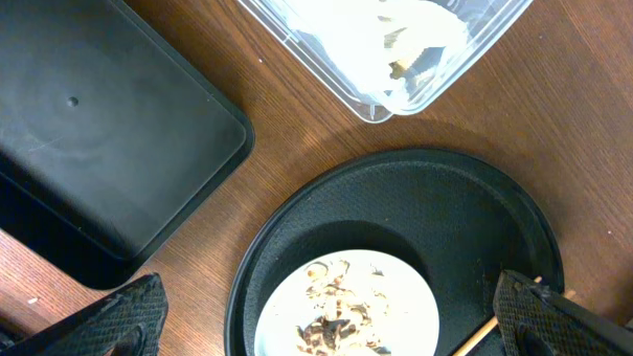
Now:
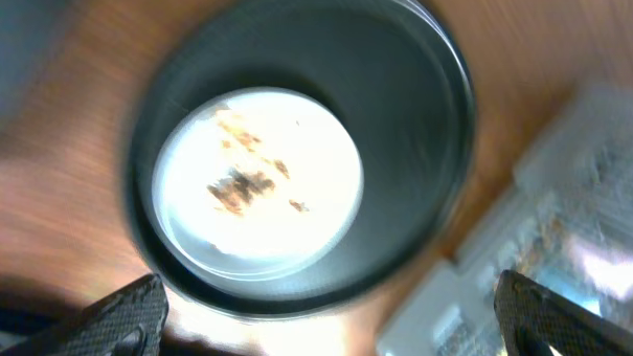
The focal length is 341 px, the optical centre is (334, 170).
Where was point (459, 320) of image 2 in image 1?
out of view
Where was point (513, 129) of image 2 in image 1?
[605, 286]
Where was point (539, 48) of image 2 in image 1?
[628, 207]
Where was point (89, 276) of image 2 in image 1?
out of view
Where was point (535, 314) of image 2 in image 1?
on the gripper
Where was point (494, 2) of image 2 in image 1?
[575, 165]
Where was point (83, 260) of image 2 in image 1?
out of view
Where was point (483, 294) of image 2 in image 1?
out of view
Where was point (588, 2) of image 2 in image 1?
out of view
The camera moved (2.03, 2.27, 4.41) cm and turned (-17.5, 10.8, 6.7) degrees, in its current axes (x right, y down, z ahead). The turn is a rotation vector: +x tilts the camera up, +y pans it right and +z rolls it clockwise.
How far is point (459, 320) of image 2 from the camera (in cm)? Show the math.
In image 1: out of view, so can't triangulate
Estimated depth ≈ 44.1 cm
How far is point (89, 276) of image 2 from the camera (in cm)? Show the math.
In image 1: out of view, so can't triangulate
Estimated depth ≈ 30.3 cm
